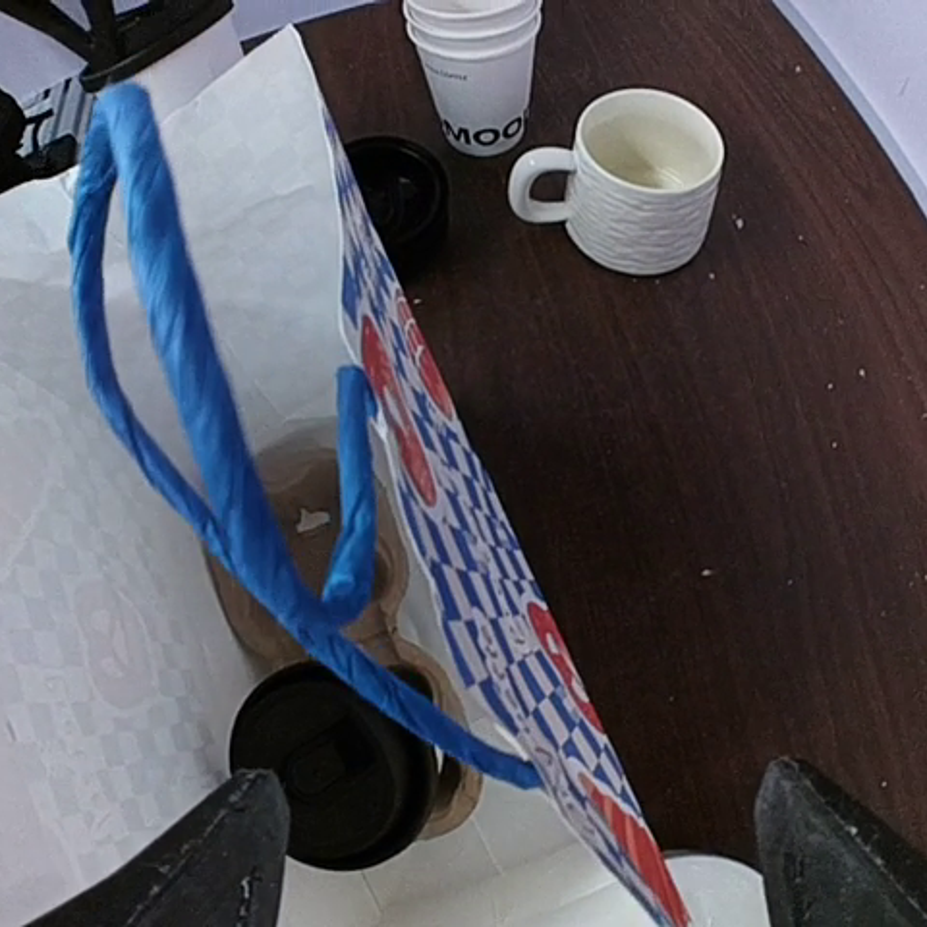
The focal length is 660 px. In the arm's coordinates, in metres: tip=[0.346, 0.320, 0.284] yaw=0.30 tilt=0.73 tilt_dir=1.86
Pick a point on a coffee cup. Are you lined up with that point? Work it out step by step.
Coffee cup: at (646, 163)
Where the gripper would land if lowered straight down: (522, 709)
Offset right in the image ≈ 0.096 m
Offset up in the image ≈ 0.349 m
Image right, in the arm's axes = (cos(yaw), sin(yaw)) = (cos(0.30), sin(0.30)) = (0.955, 0.296)
Image up, in the arm's axes = (-sin(yaw), cos(yaw)) = (-0.296, 0.955)
Move = offset right · image right + offset up · image up = 0.096 · (0.955, 0.296) + 0.349 · (-0.296, 0.955) = (-0.012, 0.362) m
Target = tip + move = (0.346, 0.320) + (-0.012, 0.362) = (0.334, 0.682) m
Distance to move = √((-0.012)² + 0.362²) = 0.362 m
Lined up (within 0.02 m)? 0.362 ≥ 0.02, so no
